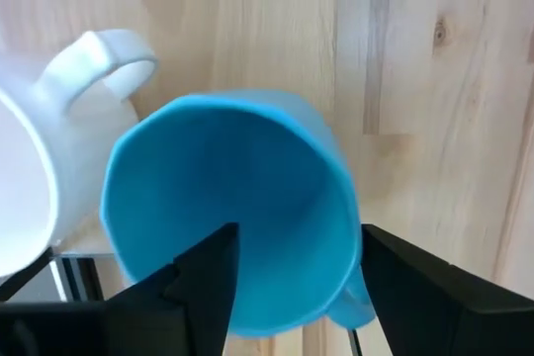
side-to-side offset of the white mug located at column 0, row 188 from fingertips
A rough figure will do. Approximately 4 in left.
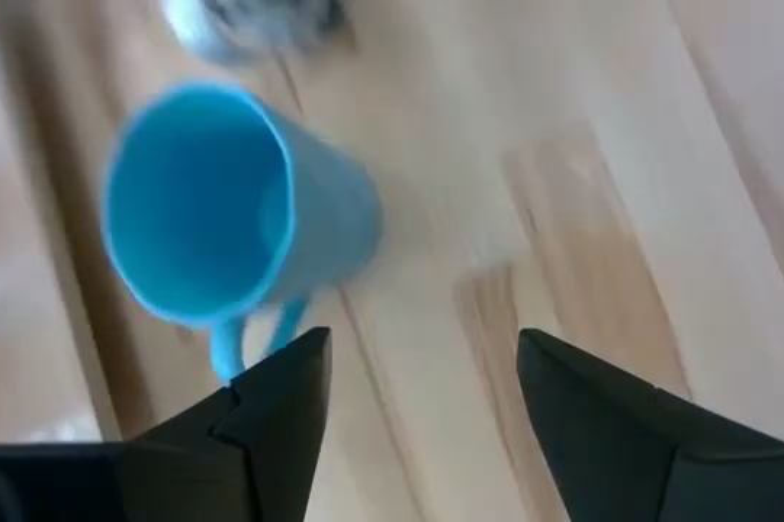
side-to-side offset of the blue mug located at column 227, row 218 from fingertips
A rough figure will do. Approximately 3 in left.
